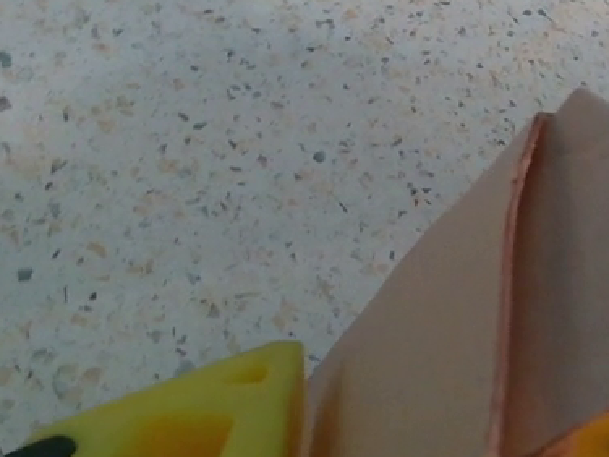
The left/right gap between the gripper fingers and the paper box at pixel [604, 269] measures 2.7 centimeters to the right.
